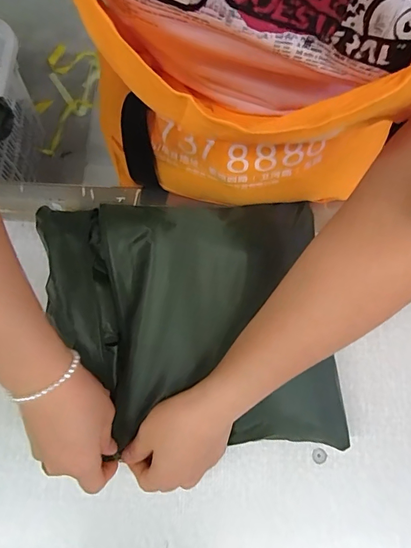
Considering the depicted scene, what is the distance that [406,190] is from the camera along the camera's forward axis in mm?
249

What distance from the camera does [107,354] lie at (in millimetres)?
375

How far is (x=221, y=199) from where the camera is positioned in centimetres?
45.4

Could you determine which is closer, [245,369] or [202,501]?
[245,369]

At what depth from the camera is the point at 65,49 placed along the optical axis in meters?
1.543

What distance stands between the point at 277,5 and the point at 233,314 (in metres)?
0.248

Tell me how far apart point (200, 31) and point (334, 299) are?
181 millimetres

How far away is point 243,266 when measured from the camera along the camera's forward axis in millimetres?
382

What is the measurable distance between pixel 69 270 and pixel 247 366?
0.622 feet

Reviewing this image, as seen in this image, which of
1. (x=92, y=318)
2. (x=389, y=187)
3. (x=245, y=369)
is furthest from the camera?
(x=92, y=318)

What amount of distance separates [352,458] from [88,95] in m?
1.451

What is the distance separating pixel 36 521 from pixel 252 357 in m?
0.270

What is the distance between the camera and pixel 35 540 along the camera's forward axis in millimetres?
379

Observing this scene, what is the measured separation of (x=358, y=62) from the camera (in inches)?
7.93

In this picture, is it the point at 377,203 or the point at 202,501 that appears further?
the point at 202,501

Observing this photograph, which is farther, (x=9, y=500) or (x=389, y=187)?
(x=9, y=500)

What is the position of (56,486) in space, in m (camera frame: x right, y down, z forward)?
(-0.142, 0.203, 0.390)

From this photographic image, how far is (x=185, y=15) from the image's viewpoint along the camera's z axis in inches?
7.83

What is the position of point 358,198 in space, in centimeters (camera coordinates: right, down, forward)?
(10.4, -5.1, 27.8)

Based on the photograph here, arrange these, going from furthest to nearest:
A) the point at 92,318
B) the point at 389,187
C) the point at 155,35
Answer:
the point at 92,318 → the point at 389,187 → the point at 155,35

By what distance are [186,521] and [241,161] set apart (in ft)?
1.103

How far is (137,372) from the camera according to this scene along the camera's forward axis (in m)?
0.368

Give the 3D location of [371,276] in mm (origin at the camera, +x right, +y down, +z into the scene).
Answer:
(108, 2, 266)
